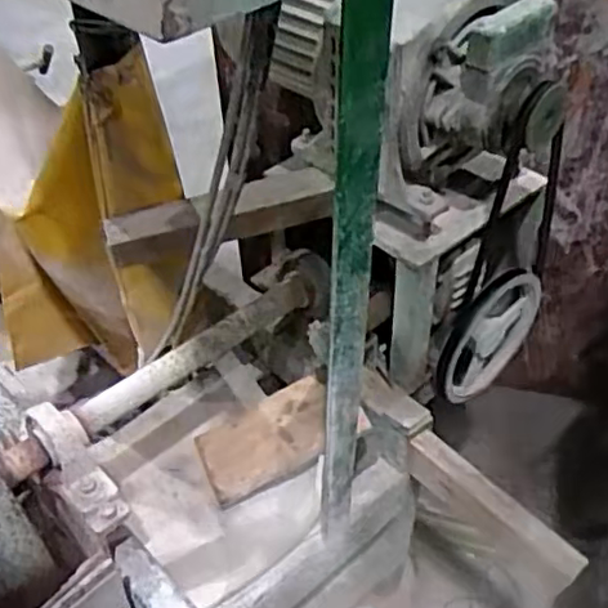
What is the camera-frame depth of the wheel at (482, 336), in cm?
107.1
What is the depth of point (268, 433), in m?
1.098
